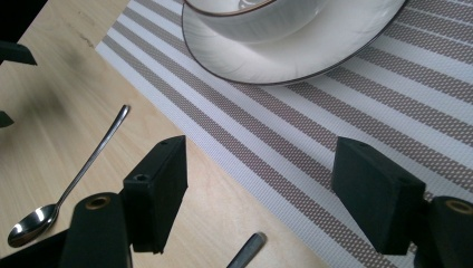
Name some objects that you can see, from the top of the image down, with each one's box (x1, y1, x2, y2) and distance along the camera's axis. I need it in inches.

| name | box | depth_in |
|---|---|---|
| white saucer | [182, 0, 407, 85] | 7.0 |
| striped placemat | [97, 0, 473, 267] | 6.1 |
| white bowl | [185, 0, 328, 44] | 5.5 |
| silver metal spoon | [8, 105, 131, 248] | 10.2 |
| dark utensil handle | [228, 232, 267, 268] | 6.6 |

